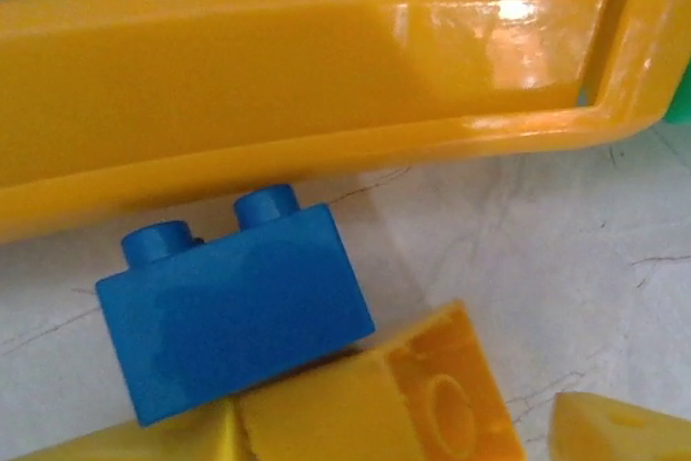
The blue brick seen at (229, 306) is how far from the camera? In centimetres, please. -> In this image, the depth of the blue brick seen at (229, 306) is roughly 7.0 cm.
How long is the blue brick seen at (229, 306), measured along its longest visible side? In centimetres, please. -> A ruler laid along the blue brick seen at (229, 306) would read about 3.1 cm.
Could a parallel gripper set to 0.86 cm close around the blue brick seen at (229, 306)? -> Nope.
what depth is the yellow brick seen at (381, 436) at
In centimetres, please. -> Looking through the camera, the yellow brick seen at (381, 436) is about 7.3 cm away.
Find the real distance, not the image one, between the yellow brick seen at (381, 436) and the yellow bin seen at (237, 66). In centimetres, please. -> A string stretched from the yellow brick seen at (381, 436) to the yellow bin would measure 5.2 cm.
